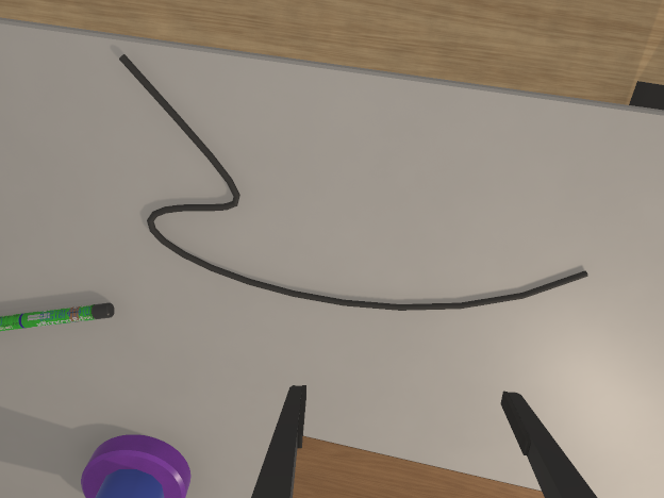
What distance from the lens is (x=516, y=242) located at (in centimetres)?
36.3

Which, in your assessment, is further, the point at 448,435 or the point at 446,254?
the point at 448,435

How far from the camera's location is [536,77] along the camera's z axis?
1.127m

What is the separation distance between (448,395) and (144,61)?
33.9 cm

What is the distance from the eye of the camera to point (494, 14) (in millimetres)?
1076

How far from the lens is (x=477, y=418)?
0.428m

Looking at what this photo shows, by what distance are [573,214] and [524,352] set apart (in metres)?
0.119

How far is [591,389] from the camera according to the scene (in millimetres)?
416

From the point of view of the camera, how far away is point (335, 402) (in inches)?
16.54

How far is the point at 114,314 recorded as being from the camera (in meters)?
0.385

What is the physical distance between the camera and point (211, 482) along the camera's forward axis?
456mm

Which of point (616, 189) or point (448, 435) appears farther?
point (448, 435)

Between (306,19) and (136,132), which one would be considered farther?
(306,19)

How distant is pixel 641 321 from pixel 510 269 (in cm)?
11.8

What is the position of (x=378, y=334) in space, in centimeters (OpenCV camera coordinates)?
(3.7, 6.8, 39.3)

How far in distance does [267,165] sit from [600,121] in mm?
223

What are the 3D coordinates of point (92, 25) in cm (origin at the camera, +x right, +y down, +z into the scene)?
(-51.9, -48.4, 108.0)
